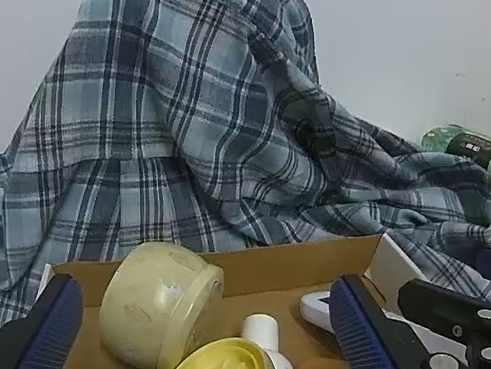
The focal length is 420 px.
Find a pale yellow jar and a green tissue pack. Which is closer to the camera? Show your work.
Pale yellow jar: pixel (155, 305), depth ~ 19.2 cm
Green tissue pack: pixel (474, 149), depth ~ 42.2 cm
Compare the depths: 19.2 < 42.2
Answer: pale yellow jar
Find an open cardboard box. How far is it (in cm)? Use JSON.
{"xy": [301, 254], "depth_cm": 27.9}
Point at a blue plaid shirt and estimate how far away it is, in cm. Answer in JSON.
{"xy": [179, 118], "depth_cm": 26.8}
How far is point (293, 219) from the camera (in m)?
0.346
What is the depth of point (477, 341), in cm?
11.4
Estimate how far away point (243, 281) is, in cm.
27.8
